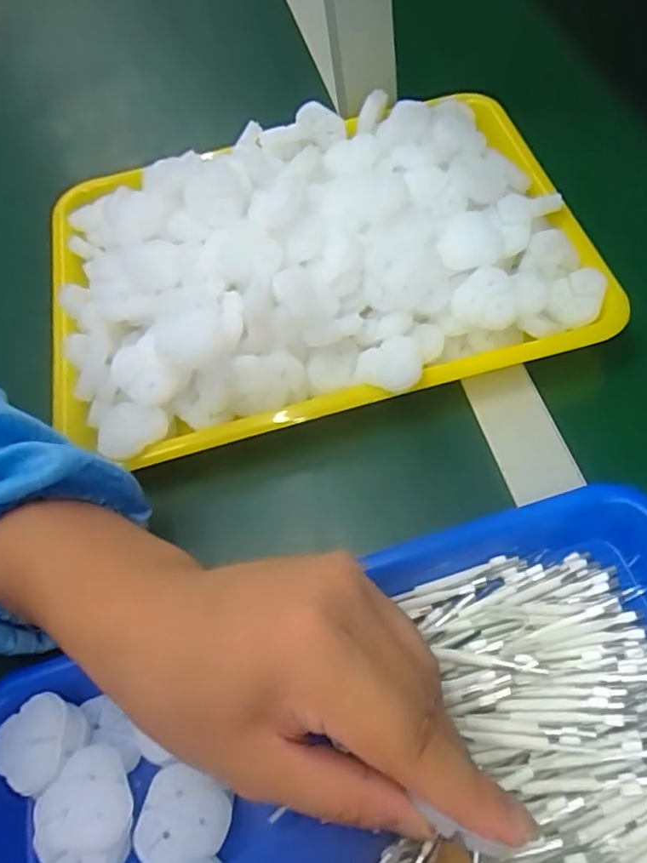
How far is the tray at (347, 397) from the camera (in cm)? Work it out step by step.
Edges: (51, 419), (608, 264)
Physical size ≈ 36.2 cm
Size in the image = sqrt((608 - 51)^2 + (419 - 264)^2) = 578 px
Focal length ≈ 620 px
Depth = focal length * physical size / size in the image = 620 * 36.2 / 578 = 38.8 cm
